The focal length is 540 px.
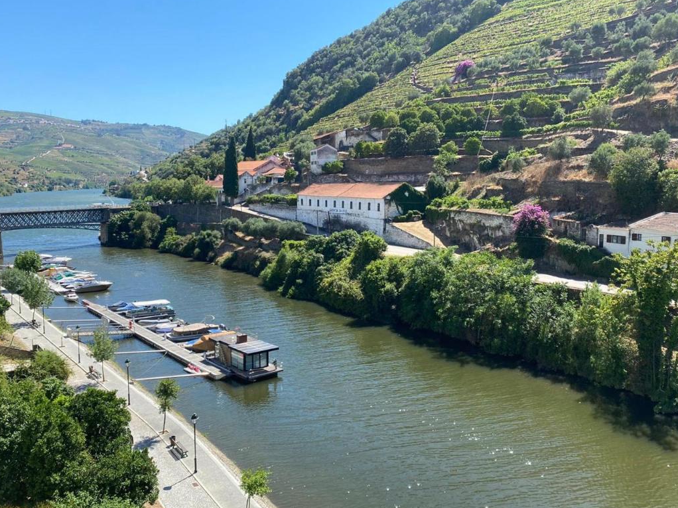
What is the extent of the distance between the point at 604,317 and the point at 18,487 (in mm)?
26597

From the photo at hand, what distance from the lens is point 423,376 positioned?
3069cm

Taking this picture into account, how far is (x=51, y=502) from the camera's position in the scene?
15.3m

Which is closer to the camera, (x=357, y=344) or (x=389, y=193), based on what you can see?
(x=357, y=344)

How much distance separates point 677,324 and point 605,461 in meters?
8.08

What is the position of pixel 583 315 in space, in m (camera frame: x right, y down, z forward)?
(13.39, 3.36, 29.04)

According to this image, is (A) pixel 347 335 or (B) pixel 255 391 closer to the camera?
(B) pixel 255 391

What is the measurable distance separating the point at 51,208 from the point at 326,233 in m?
46.1

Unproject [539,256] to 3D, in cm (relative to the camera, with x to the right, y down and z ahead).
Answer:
(1545, 23, 4089)

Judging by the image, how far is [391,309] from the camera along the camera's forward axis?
4082 centimetres

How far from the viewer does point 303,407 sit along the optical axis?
2716 centimetres

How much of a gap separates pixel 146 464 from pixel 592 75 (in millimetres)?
77947

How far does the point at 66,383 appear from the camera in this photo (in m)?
26.7

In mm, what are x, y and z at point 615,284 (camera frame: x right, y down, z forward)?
(18093, 2010, 34608)

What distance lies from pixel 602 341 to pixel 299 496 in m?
18.0

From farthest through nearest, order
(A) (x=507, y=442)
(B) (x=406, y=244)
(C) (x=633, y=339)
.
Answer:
(B) (x=406, y=244)
(C) (x=633, y=339)
(A) (x=507, y=442)

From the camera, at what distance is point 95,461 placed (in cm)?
1737

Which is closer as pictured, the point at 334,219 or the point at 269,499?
the point at 269,499

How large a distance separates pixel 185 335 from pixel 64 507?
24.1 metres

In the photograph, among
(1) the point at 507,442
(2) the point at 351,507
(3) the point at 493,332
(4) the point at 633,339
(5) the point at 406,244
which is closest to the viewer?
(2) the point at 351,507

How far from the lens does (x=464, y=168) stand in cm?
5969

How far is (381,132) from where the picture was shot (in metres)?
75.5

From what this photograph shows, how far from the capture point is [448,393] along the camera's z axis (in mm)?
28246
